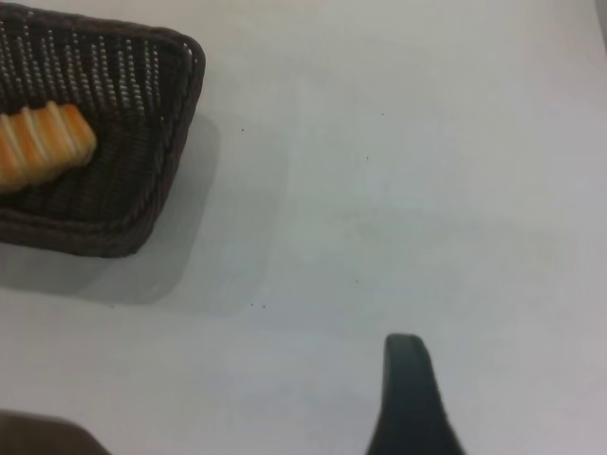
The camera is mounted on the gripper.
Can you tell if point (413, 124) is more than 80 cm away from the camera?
No.
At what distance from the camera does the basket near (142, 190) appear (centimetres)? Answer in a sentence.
From the lens, the basket near (142, 190) is about 39 cm away.
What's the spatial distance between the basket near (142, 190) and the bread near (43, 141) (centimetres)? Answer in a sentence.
The bread near (43, 141) lies at a distance from the basket near (142, 190) of about 13 cm.
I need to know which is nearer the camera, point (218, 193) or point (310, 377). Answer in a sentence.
Checking point (218, 193) against point (310, 377), the one with less depth is point (310, 377).
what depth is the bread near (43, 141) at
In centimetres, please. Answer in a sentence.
From the viewpoint of this photo, the bread near (43, 141) is 46 cm away.
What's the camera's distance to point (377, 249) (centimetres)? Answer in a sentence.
From where the picture was taken, point (377, 249) is about 49 cm away.
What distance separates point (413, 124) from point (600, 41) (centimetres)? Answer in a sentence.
The distance from point (413, 124) to point (600, 41) is 26 cm.
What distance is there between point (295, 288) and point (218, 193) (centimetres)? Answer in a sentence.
Point (218, 193) lies at a distance from point (295, 288) of about 11 cm.
